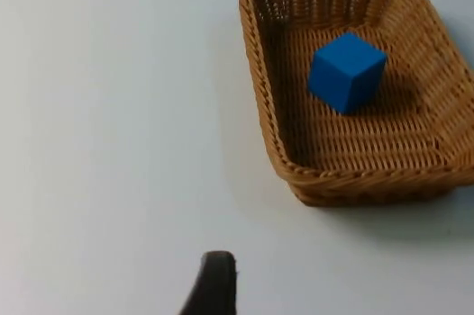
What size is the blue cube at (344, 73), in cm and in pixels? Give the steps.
Actual size ≈ 7.1 cm
Edges: (326, 103), (365, 41)
Size in pixels = √((365 - 326)² + (103 - 41)²) = 73 px
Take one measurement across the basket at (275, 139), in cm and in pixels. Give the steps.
Actual size ≈ 20.1 cm
Edges: (256, 100), (469, 67)
Size in pixels = √((469 - 256)² + (100 - 67)²) = 216 px
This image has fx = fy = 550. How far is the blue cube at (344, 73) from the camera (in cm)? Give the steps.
Depth = focal length × actual size / size in pixels = 550 × 7.1 / 73 = 53.5 cm
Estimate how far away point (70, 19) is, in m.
0.682
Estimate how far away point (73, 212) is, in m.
0.489
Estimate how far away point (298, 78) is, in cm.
59.5
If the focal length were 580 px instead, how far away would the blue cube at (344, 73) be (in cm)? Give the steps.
Depth = focal length × actual size / size in pixels = 580 × 7.1 / 73 = 56.4 cm
